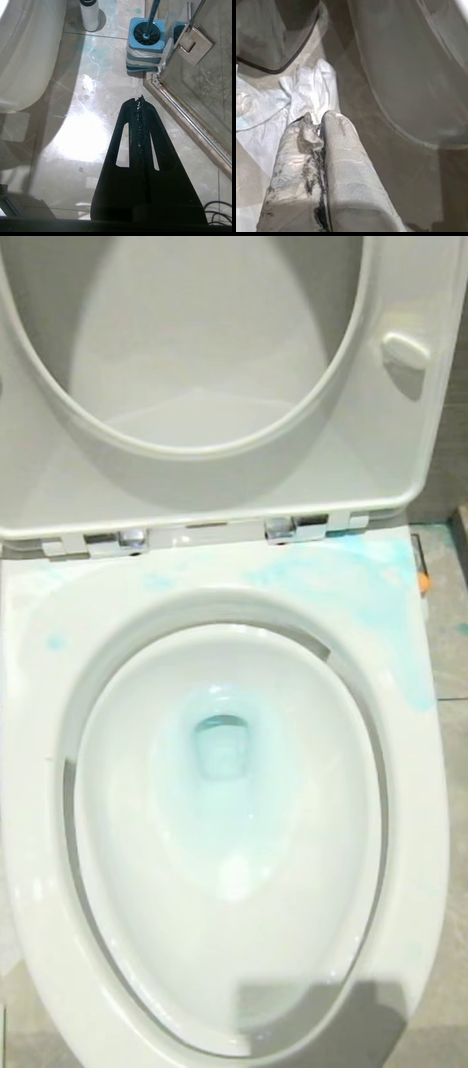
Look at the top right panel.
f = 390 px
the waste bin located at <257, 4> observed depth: 51.1 cm.
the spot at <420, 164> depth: 71.4 cm.
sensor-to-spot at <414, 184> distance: 70.1 cm.
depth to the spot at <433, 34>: 40.6 cm.
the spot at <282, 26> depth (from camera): 59.1 cm.
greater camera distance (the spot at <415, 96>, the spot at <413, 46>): The spot at <415, 96>.
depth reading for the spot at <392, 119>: 71.9 cm.
